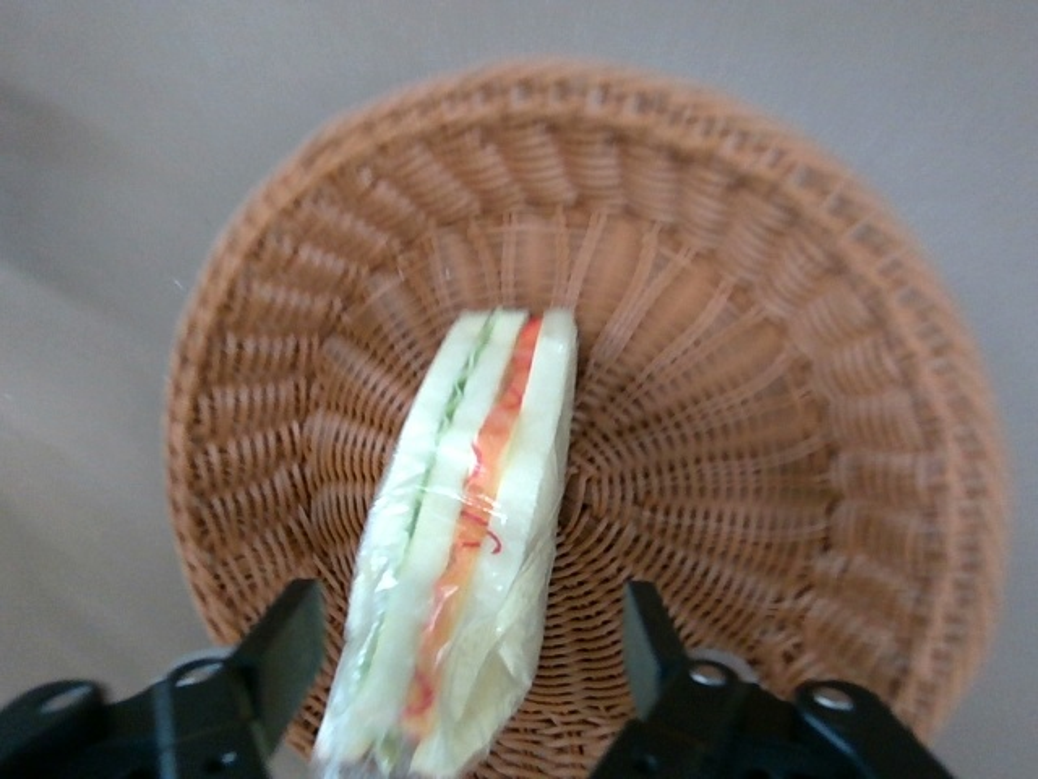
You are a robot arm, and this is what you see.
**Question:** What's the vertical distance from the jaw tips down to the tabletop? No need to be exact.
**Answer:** 11 centimetres.

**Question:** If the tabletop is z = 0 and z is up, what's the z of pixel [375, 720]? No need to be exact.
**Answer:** 12 centimetres.

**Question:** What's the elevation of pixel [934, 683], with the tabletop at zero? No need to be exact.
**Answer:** 6 centimetres.

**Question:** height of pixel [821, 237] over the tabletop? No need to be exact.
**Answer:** 5 centimetres.

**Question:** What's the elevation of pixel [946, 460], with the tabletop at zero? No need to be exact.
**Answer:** 5 centimetres.

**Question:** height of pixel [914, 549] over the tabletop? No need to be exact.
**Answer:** 4 centimetres.

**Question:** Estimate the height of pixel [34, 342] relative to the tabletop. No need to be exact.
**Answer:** 0 centimetres.

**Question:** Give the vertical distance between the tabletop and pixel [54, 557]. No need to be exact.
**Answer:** 0 centimetres.

